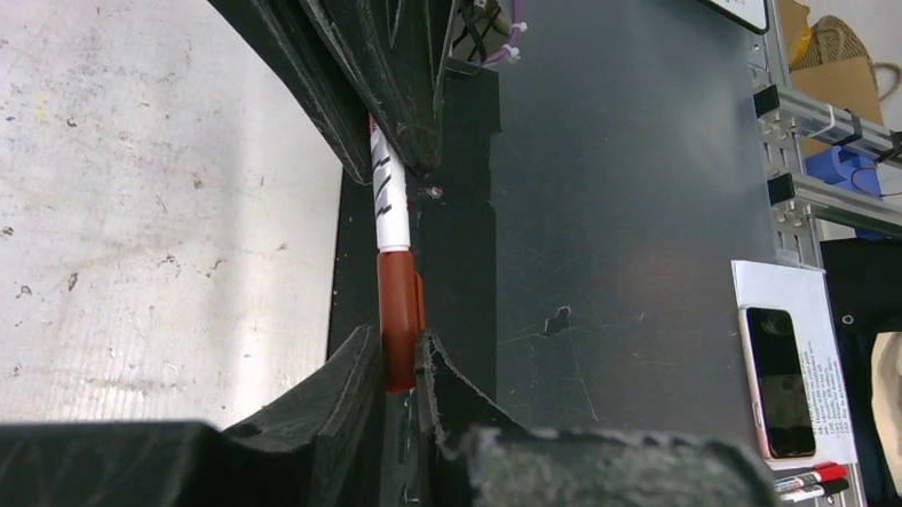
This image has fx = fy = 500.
Q: Along the tool's pointing axis, how far past the tip is the marker located at <401, 285>?
A: It's 0.4 in.
Q: Is my end effector aligned on the marker located at <401, 285> inside 1 in? True or false?
A: true
